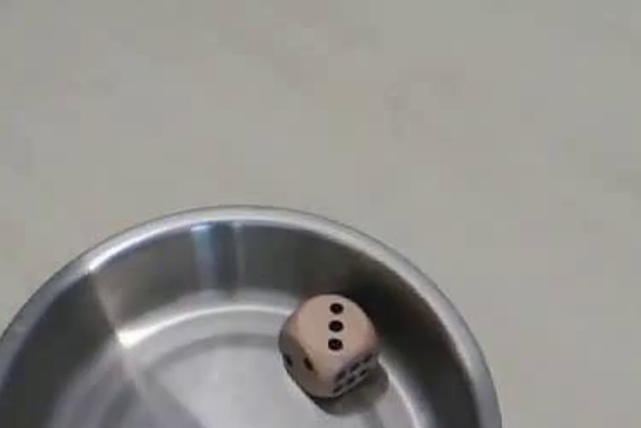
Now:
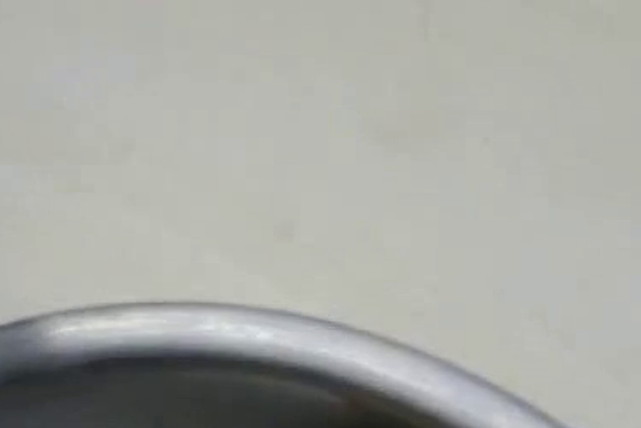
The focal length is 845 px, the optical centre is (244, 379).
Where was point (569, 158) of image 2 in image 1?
[453, 214]
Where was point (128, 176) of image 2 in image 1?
[256, 184]
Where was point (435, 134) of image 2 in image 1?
[398, 194]
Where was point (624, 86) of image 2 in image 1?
[481, 191]
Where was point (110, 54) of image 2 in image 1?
[257, 133]
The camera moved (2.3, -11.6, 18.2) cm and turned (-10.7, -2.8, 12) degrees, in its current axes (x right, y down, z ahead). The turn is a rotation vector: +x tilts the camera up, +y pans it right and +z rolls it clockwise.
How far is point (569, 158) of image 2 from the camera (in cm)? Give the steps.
In image 1: (453, 214)
Lens distortion: small
Without the rotation = (453, 214) rotated by (10.7, 2.8, -12) degrees = (452, -9)
Shift in y = -9 - 158 = -167 px
Pixels from centre = -9 - 379 = -388 px
Depth = (focal length * move down - pixels from centre * move ahead) / shift = (845 * (-11.6) - (-388) * 18.2) / (-167) = (-9802 - (-7061.6)) / (-167) = -2740.4 / (-167) = 16.4 cm
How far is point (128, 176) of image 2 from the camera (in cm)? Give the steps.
In image 1: (256, 184)
Lens distortion: small
Without the rotation = (256, 184) rotated by (10.7, 2.8, -12) degrees = (239, 7)
Shift in y = 7 - 176 = -169 px
Pixels from centre = 7 - 379 = -372 px
Depth = (focal length * move down - pixels from centre * move ahead) / shift = (845 * (-11.6) - (-372) * 18.2) / (-169) = (-9802 - (-6770.4)) / (-169) = -3031.6 / (-169) = 17.9 cm
